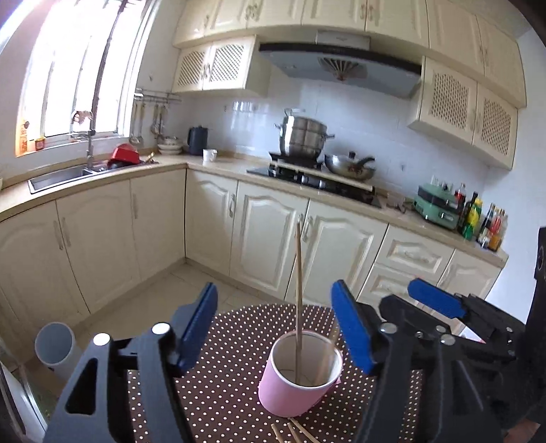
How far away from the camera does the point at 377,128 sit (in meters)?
1.29

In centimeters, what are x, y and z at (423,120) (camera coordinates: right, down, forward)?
(83.3, -57.1, 90.1)

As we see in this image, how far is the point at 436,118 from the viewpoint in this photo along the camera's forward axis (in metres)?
0.86

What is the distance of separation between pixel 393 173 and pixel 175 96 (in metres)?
1.87

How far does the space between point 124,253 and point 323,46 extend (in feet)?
5.05

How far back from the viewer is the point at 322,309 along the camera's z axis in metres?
0.41

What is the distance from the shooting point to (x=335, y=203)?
39.54 inches

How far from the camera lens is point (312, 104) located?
1.42 metres

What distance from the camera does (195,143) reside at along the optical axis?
5.130 feet

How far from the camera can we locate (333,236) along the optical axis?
1056mm

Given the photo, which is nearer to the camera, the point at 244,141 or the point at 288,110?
the point at 288,110

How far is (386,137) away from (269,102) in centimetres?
92.3

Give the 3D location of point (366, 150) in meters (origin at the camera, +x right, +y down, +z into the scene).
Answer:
(0.646, -0.502, 1.368)

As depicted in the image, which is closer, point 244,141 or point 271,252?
point 271,252

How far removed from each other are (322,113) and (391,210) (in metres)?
0.87

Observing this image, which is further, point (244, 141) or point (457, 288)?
point (244, 141)

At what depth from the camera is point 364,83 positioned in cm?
114.6
